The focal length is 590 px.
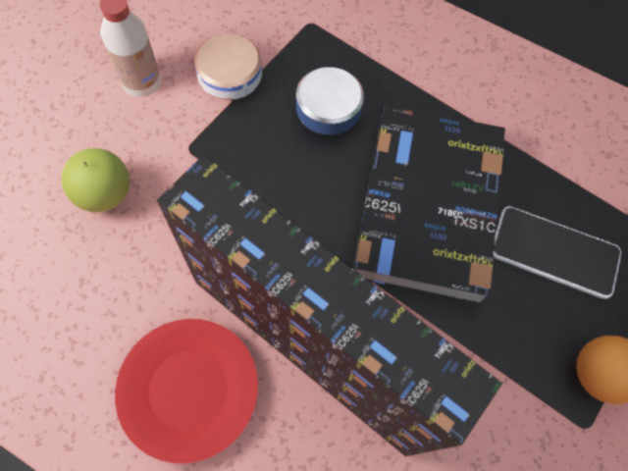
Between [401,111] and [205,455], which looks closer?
[205,455]

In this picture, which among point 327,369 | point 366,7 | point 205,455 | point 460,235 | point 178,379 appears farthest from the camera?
point 366,7

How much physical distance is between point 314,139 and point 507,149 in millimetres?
249

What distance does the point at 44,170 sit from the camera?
2.389 ft

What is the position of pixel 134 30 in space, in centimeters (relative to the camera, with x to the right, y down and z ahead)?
(-20.6, -23.5, 68.1)

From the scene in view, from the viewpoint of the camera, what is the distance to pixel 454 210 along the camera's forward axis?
68.9 centimetres

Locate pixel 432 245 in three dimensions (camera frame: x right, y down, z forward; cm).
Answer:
(13.4, 1.2, 67.1)

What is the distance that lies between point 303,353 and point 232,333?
0.117 metres

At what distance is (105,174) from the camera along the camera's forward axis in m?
0.658

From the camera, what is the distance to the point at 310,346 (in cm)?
51.1

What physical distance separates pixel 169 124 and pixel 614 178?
0.574 meters

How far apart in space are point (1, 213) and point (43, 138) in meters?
0.108

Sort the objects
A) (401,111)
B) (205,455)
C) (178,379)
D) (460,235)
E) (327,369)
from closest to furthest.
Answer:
(327,369) < (205,455) < (178,379) < (460,235) < (401,111)

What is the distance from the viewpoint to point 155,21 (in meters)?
0.823

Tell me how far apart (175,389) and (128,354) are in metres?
0.062

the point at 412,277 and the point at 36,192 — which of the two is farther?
the point at 36,192

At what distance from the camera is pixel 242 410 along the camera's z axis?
2.021 feet

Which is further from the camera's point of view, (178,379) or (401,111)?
(401,111)

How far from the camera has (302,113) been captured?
74.1 cm

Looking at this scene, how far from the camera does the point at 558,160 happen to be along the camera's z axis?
0.762 meters

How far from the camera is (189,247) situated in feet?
1.763

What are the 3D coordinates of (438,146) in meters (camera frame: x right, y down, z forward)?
(0.151, -0.108, 0.722)

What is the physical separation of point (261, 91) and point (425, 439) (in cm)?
49.2
